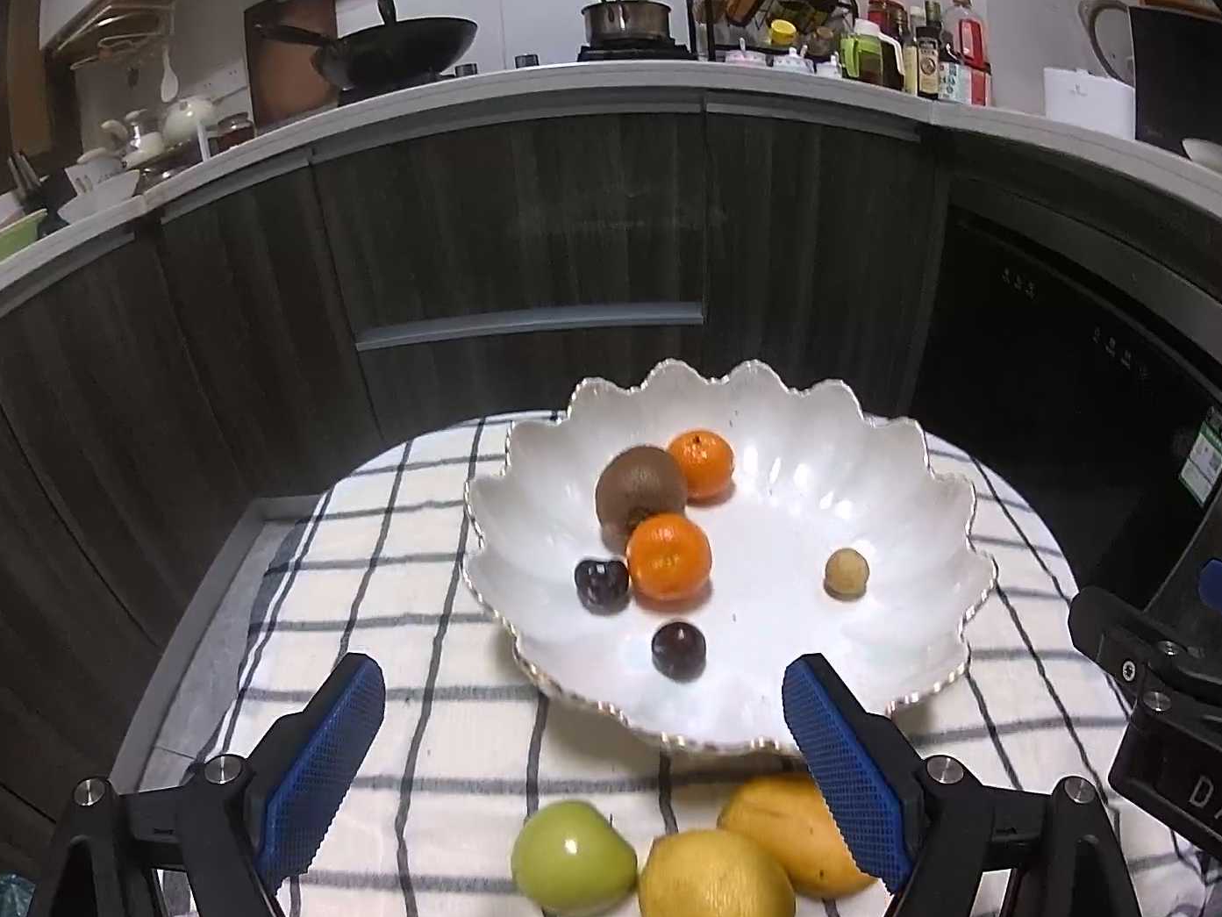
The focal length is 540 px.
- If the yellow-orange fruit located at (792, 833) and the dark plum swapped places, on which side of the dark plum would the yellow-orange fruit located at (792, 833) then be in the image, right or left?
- left
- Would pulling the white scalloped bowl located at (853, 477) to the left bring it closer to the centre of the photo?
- yes
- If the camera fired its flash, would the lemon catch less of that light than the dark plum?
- no
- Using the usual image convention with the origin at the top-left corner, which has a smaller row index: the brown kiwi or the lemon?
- the brown kiwi
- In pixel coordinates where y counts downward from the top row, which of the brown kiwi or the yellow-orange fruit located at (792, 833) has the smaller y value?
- the brown kiwi
